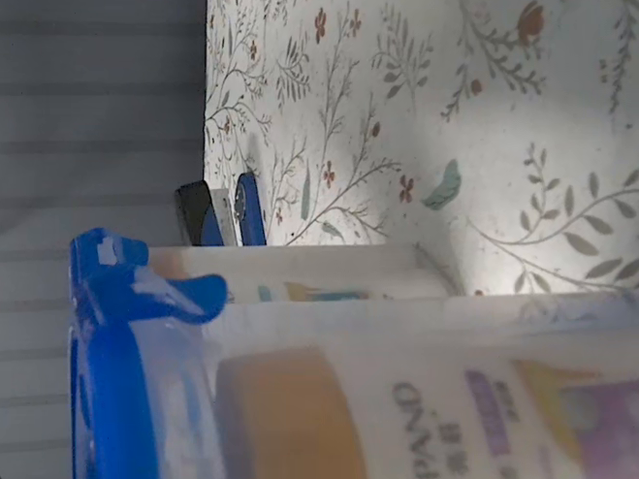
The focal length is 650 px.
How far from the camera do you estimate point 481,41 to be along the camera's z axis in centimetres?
25.8

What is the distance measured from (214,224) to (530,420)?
1.230ft

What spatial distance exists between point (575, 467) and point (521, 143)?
4.99 inches

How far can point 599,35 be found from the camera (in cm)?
21.0

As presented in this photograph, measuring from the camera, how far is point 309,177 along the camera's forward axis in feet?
1.344

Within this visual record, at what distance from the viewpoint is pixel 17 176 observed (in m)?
0.658

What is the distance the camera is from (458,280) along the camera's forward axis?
10.80 inches

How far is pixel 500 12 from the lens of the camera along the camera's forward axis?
9.77 inches

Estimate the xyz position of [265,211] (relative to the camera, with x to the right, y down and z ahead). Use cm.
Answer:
(-4.5, -1.9, 49.6)

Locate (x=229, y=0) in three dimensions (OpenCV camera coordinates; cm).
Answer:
(-8.2, -18.9, 56.4)

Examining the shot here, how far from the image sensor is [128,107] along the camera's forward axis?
2.262 ft

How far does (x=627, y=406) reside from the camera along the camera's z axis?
0.145m

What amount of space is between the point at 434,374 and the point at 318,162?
27.4cm

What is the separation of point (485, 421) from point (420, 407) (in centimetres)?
1.3

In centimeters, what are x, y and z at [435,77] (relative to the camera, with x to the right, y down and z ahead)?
(4.3, -6.0, 28.6)

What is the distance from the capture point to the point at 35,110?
652 millimetres

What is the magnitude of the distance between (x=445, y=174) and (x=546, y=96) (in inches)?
2.25
